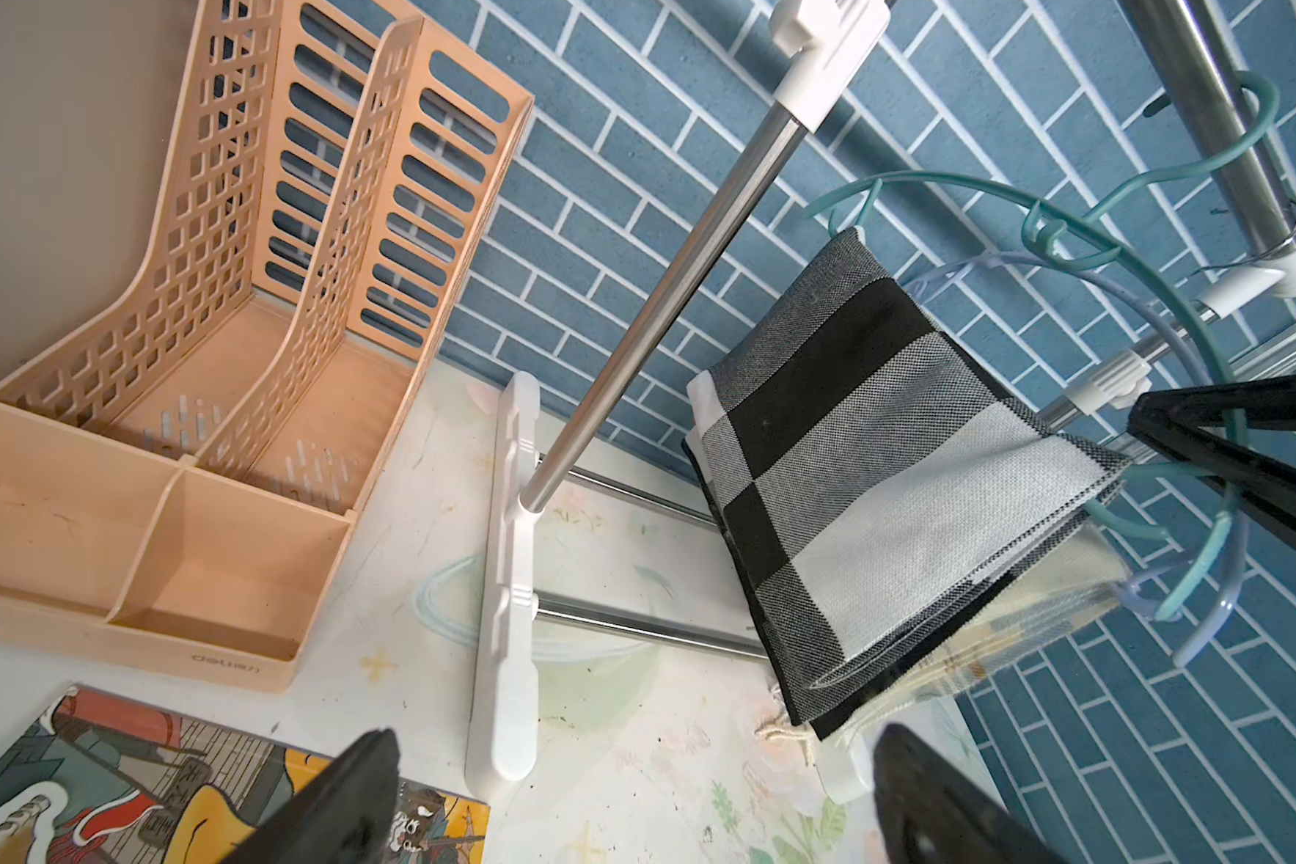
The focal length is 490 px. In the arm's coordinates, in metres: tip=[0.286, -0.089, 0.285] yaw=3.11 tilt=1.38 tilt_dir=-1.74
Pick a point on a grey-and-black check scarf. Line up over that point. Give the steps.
Grey-and-black check scarf: pixel (881, 472)
Spot straight below the gripper: below the picture
Gap right in the picture: about 0.234 m
Gap up in the picture: about 0.227 m
Picture right, in the arm's axes = (cos(yaw), sin(yaw)) = (cos(3.11), sin(3.11)) = (-1.000, 0.032)
Picture up, in the arm's axes = (-sin(yaw), cos(yaw)) = (-0.032, -1.000)
Move = gap right * picture right + gap up * picture up = 0.234 * (-1.000, 0.032) + 0.227 * (-0.032, -1.000) = (-0.241, -0.220) m
Target = tip + move = (0.286, -0.089) + (-0.241, -0.220) = (0.045, -0.309) m
Length of the move = sqrt((-0.241)^2 + (-0.220)^2) = 0.326 m
Lined up before moving (within 0.02 m)? 0.326 >= 0.02, so no
